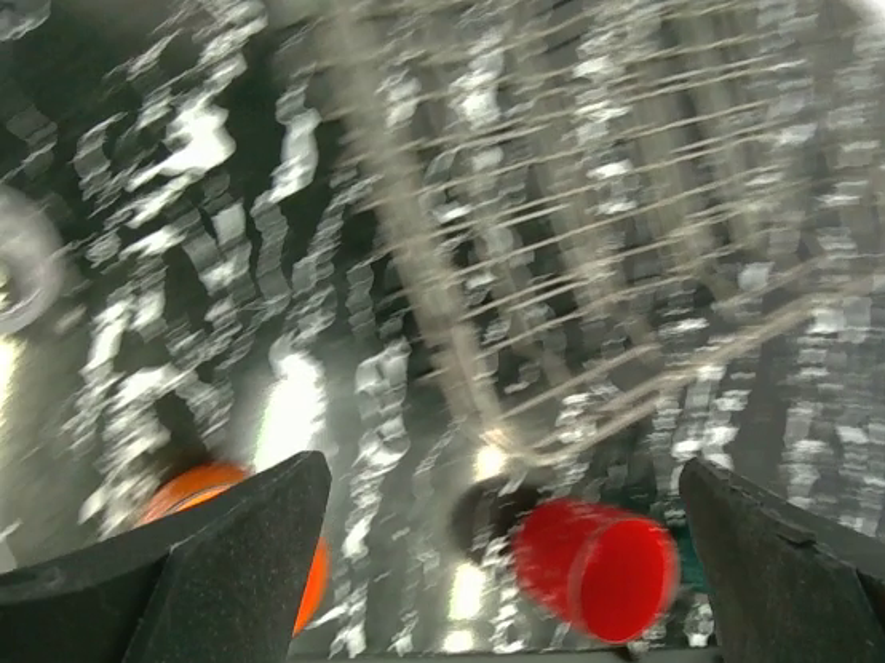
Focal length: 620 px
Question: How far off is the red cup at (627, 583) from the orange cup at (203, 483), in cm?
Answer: Roughly 29.6 cm.

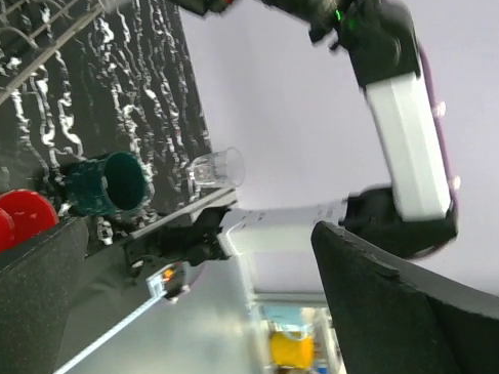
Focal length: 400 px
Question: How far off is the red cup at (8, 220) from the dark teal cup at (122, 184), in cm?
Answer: Roughly 17.4 cm.

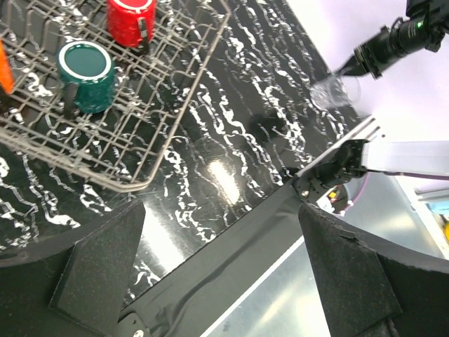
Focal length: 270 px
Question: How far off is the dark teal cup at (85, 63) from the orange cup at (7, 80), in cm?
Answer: Roughly 12.3 cm.

